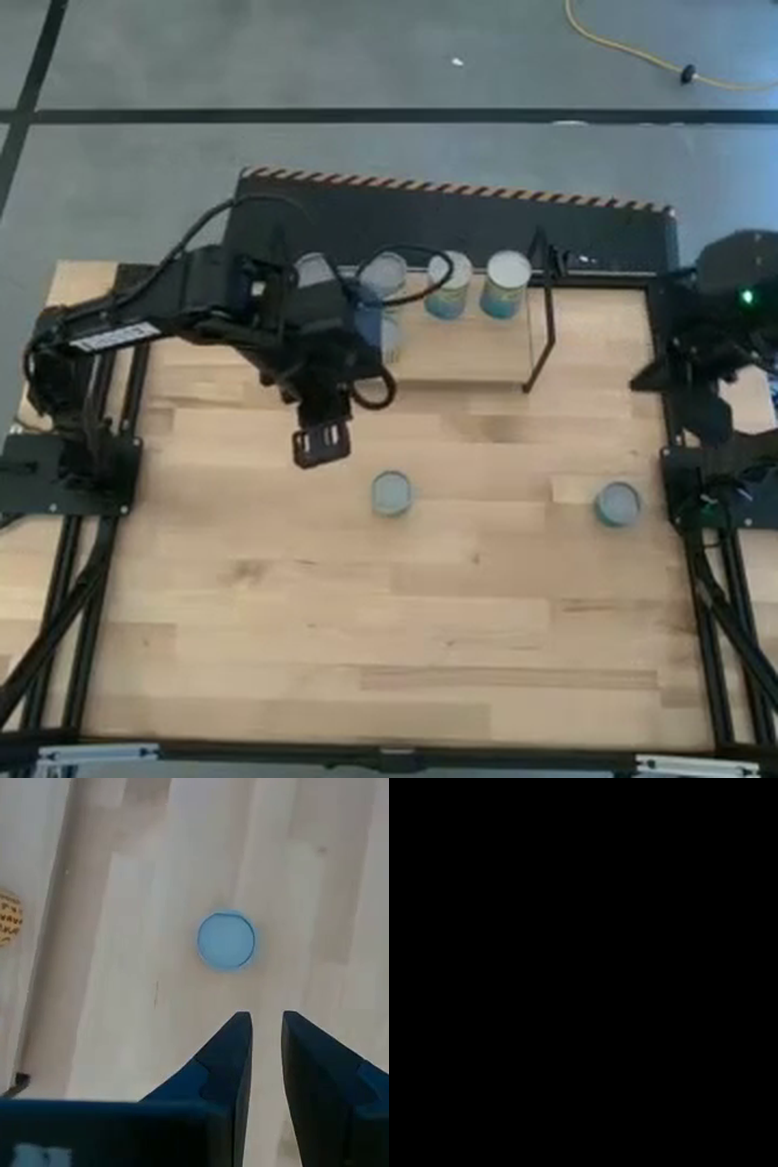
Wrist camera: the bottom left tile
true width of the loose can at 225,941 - 62 millimeters
